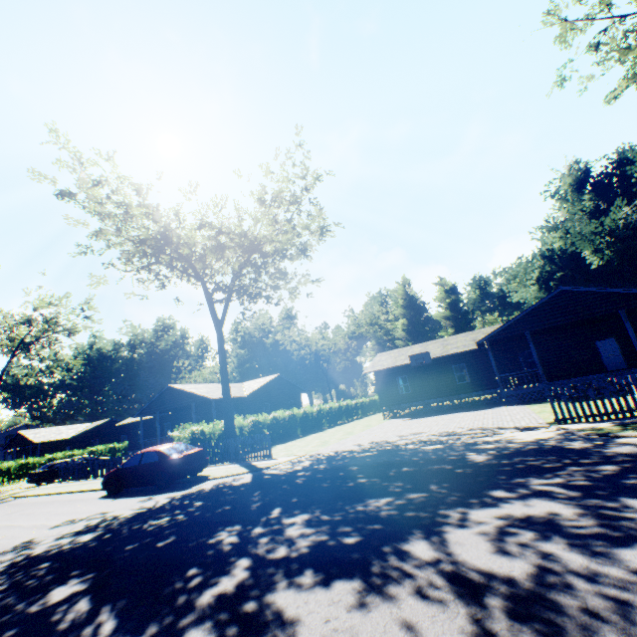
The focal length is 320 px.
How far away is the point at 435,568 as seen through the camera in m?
3.70

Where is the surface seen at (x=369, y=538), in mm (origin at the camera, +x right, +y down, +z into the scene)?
(773, 3326, 4805)

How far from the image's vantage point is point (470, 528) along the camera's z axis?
4.56m

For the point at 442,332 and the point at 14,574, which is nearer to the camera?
the point at 14,574

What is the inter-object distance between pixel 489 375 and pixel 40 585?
27.9 m

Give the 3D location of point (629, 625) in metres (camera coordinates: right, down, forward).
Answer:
(2.40, 2.37, 2.46)

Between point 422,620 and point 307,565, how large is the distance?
1891 millimetres

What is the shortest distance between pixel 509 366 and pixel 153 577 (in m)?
27.3

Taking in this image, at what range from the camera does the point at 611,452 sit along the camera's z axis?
22.5 ft

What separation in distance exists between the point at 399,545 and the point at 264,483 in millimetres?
6913

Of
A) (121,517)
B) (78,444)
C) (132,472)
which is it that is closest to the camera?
(121,517)

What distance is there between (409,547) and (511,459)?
16.0ft

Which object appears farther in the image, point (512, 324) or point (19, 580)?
point (512, 324)

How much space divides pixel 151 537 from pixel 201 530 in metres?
1.11

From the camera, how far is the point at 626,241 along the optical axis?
96.4 feet

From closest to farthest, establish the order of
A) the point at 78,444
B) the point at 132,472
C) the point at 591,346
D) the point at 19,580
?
the point at 19,580
the point at 132,472
the point at 591,346
the point at 78,444

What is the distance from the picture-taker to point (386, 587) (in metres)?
3.51

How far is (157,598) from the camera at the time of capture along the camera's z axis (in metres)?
4.19

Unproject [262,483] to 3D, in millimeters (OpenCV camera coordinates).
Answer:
(-1829, 5358, 10359)

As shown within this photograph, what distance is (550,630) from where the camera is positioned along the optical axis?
8.36 ft

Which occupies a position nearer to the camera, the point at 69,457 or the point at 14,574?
the point at 14,574

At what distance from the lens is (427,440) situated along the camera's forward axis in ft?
42.9

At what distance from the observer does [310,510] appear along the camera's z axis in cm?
671
